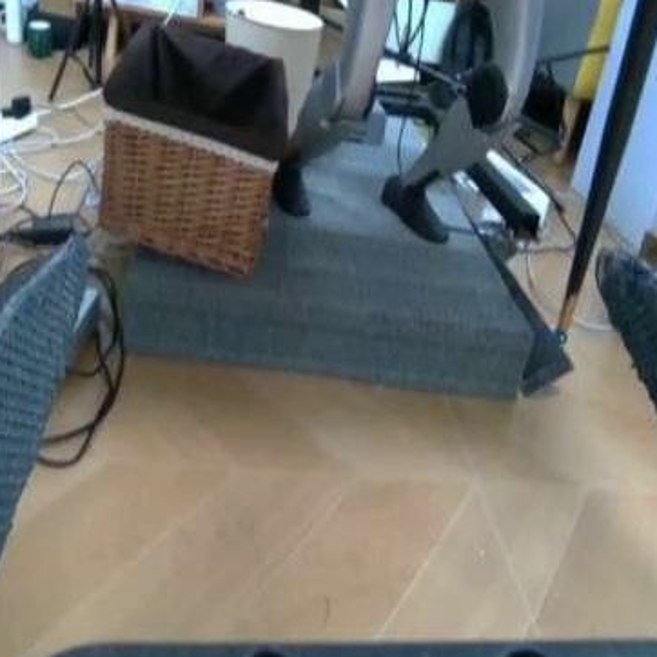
Lengthwise, the wicker basket comes in at around 28.2 cm.
The distance from the camera to the wicker basket comes out to 103.7 cm.
